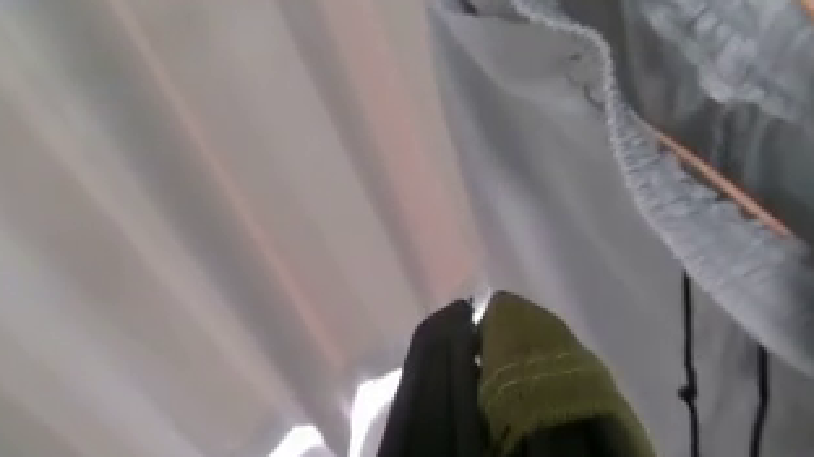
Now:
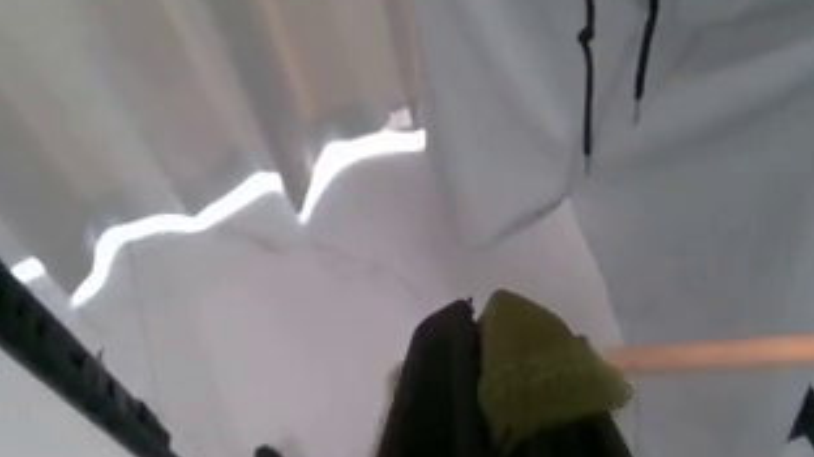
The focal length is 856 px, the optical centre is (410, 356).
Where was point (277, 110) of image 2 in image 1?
[304, 366]
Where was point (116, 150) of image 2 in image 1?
[153, 443]
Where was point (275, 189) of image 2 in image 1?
[315, 443]
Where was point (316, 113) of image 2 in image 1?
[345, 359]
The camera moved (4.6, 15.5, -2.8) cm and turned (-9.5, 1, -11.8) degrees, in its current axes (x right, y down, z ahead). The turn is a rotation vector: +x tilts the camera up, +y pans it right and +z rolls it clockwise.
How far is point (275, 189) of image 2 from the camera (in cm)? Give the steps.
Same point in image 1: (315, 443)
Lens distortion: small
Without the rotation = (315, 443) rotated by (9.5, -1, 11.8) degrees = (299, 279)
Disparity in y = 279 − 189 = 90 px
Pixels from centre = 279 − 356 = -77 px
Depth = (focal length × move down − pixels from centre × move ahead) / disparity = (856 × 15.5 − (-77) × (-2.8)) / 90 = (13268 − 215.6) / 90 = 13052.4 / 90 = 145.0 cm
